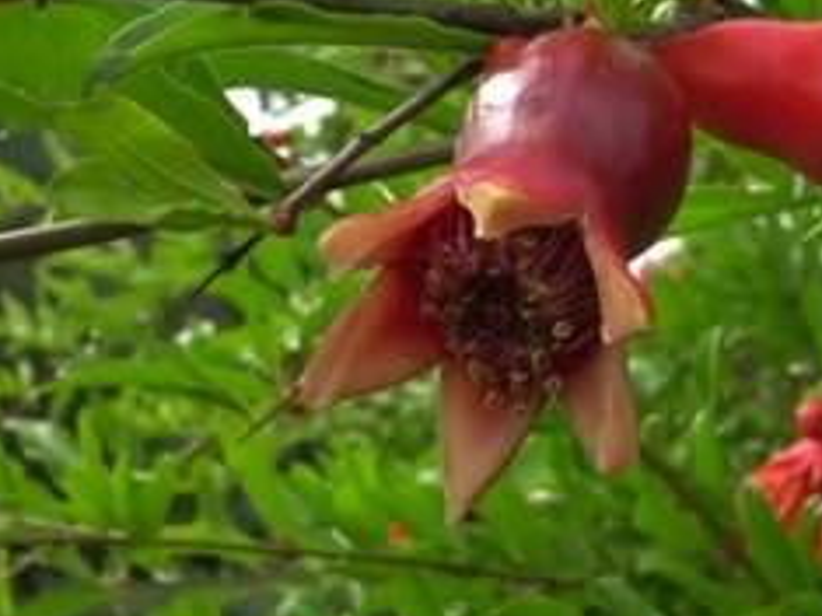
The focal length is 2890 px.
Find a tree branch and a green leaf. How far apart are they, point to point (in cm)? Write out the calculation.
Tree branch: at (344, 166), depth ≈ 34.0 cm
Green leaf: at (264, 33), depth ≈ 32.1 cm
Gap across the image ≈ 1.6 cm
Depth gap = 34.0 − 32.1 = 1.9 cm
Distance = √(gap across the image² + depth gap²) = √(1.6² + 1.9²) = 2.5 cm
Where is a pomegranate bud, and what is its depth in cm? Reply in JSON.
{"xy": [816, 96], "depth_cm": 33.9}
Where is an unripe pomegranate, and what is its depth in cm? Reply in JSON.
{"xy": [519, 257], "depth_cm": 35.4}
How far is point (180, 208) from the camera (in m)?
0.32
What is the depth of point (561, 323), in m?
0.35
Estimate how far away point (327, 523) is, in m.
0.63
